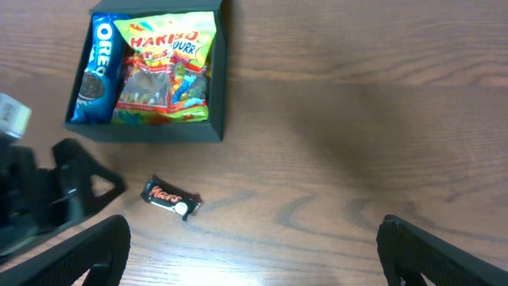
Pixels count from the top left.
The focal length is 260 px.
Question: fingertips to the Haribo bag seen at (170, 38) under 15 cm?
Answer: nope

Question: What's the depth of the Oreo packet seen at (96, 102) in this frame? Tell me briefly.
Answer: Somewhere near 33.2 cm.

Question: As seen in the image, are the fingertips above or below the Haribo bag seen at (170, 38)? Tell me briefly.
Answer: The fingertips appear below the Haribo bag seen at (170, 38) in the image.

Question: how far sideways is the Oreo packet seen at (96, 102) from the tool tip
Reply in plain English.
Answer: Roughly 20.3 cm to the left for the Oreo packet seen at (96, 102).

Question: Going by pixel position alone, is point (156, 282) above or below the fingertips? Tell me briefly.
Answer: Point (156, 282) appears below the fingertips in the 2D image.

